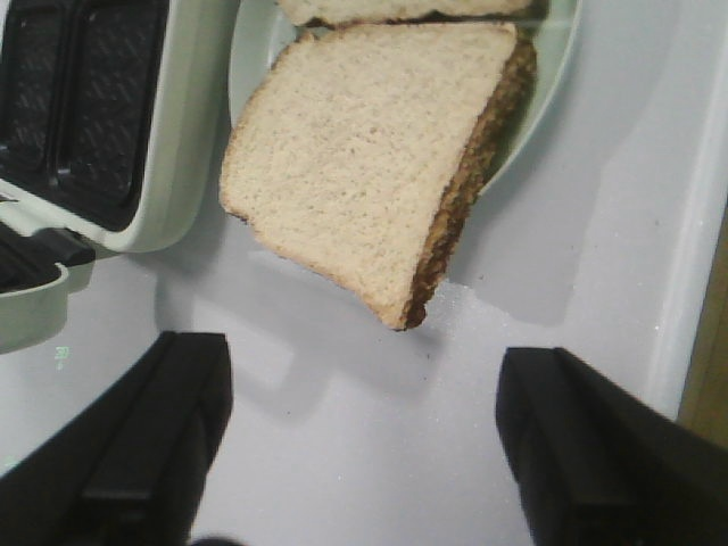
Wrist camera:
**Estimate the camera's range to the spot at pixel (152, 82). Measure in centimetres. Answer in a sentence.**
I'd say 27.7 cm.

**which one closer to camera, the spot at pixel (296, 178) or the spot at pixel (93, 404)? Answer in a sentence.**
The spot at pixel (93, 404) is closer to the camera.

**how far away is the spot at pixel (509, 253) from the camera in this shot
Measure in centimetres. Tell me briefly.**
Somewhere near 20.9 cm.

**Is the spot at pixel (457, 424) at a shallower depth than the spot at pixel (618, 377)? Answer yes or no.**
no

**What's the distance between the spot at pixel (152, 82) and the spot at pixel (93, 404)? Measure in centimetres. Tell me briefly.**
22.8 cm or so.

**Range to the spot at pixel (452, 92)? Measure in centimetres. Tell me briefly.**
Around 19.7 cm.

